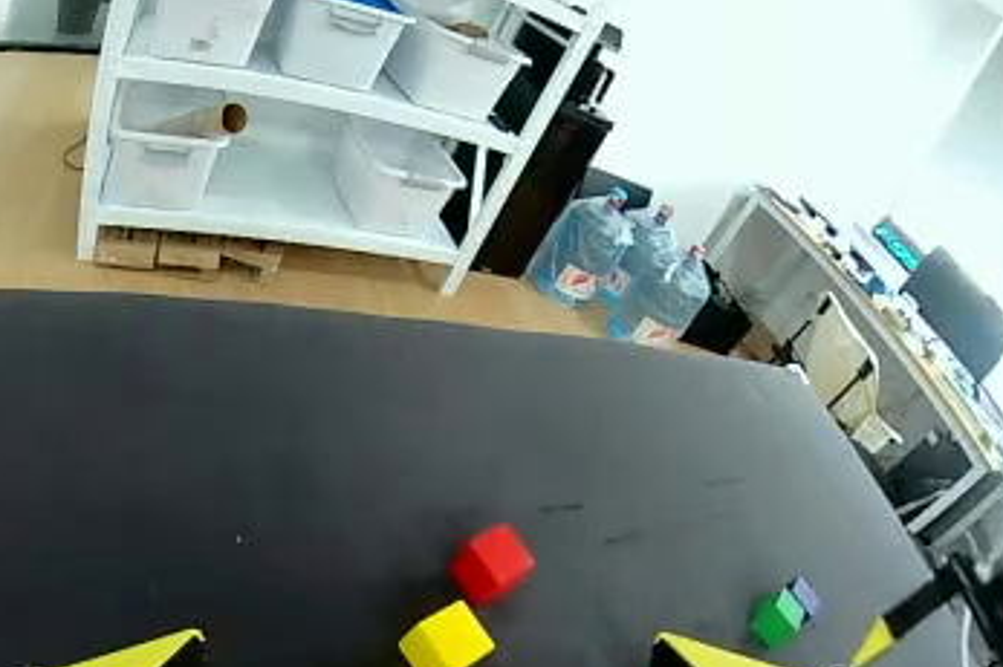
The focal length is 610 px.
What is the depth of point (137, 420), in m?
0.319
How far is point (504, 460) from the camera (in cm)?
42.3
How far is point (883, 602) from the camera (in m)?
0.519
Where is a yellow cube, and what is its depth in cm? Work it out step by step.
Position in the image: (446, 645)
Edge pixels: (411, 666), (479, 621)
Apparent size = √((479 − 411)² + (666 − 621)²) = 82 px
Actual size ≈ 4.0 cm
Depth = focal length × actual size ÷ apparent size = 610 × 4.0 ÷ 82 = 29.8 cm
